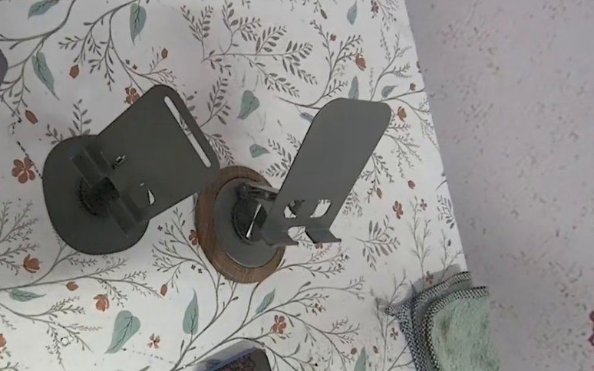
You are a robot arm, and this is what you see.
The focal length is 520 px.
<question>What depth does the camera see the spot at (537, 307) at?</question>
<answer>683 mm</answer>
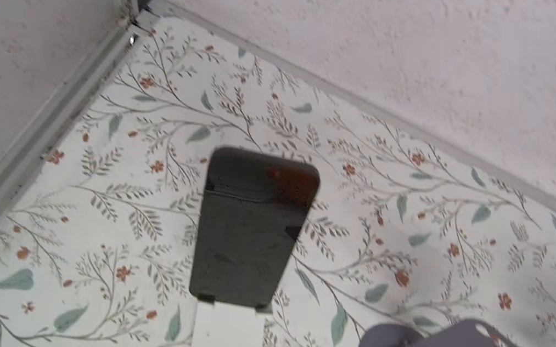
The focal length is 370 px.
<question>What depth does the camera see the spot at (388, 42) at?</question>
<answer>425 mm</answer>
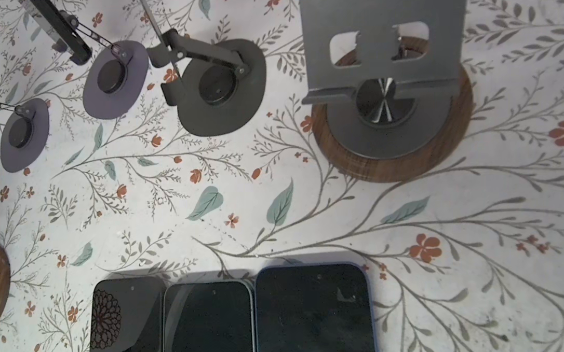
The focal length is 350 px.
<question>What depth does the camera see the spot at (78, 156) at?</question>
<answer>325 mm</answer>
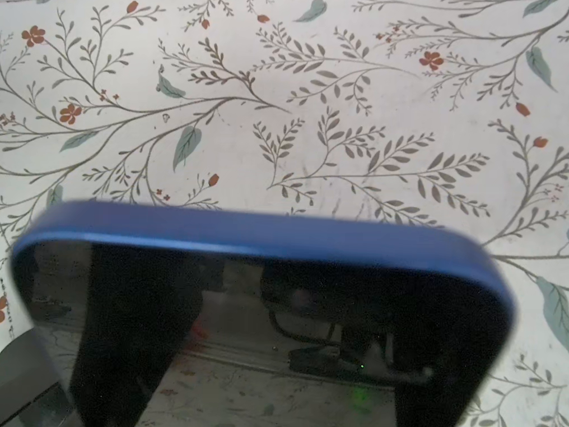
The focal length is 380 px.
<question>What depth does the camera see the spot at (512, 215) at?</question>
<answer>247 mm</answer>
